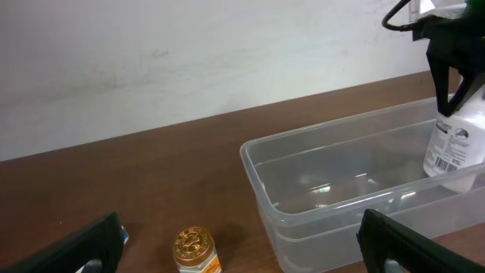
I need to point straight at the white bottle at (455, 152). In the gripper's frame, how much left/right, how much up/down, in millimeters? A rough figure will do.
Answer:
237 to the right; 62 down
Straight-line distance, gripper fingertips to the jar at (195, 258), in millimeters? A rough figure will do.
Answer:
159
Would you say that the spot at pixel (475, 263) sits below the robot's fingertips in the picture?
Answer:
yes
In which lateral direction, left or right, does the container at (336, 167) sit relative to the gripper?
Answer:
right
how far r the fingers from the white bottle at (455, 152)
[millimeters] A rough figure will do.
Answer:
295
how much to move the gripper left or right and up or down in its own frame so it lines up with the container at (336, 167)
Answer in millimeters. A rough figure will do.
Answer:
129 to the right; 117 down
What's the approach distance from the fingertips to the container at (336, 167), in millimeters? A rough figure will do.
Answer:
218
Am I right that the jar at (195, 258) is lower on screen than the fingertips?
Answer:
yes
